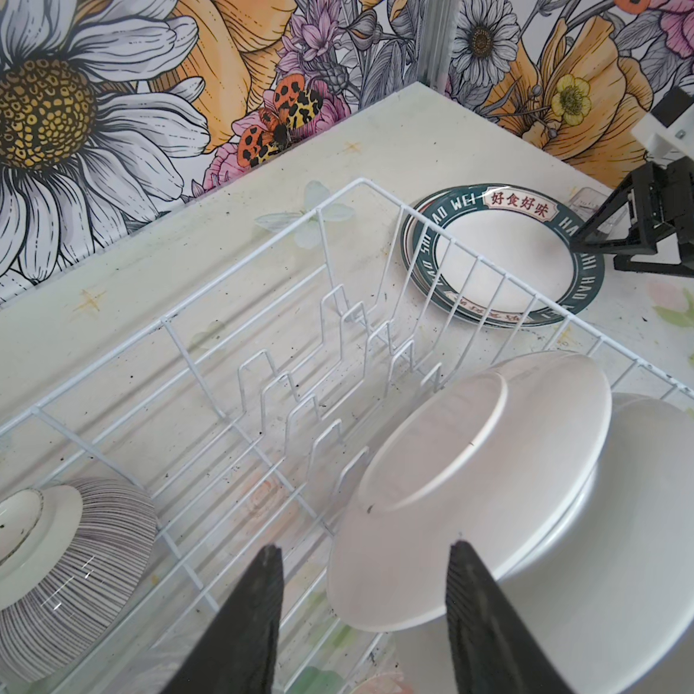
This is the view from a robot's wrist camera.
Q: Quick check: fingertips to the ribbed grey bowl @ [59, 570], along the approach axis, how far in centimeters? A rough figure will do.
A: 9 centimeters
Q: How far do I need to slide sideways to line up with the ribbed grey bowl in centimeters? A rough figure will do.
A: left by 17 centimeters
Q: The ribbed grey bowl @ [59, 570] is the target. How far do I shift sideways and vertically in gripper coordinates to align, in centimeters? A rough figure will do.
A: left by 17 centimeters, then down by 12 centimeters
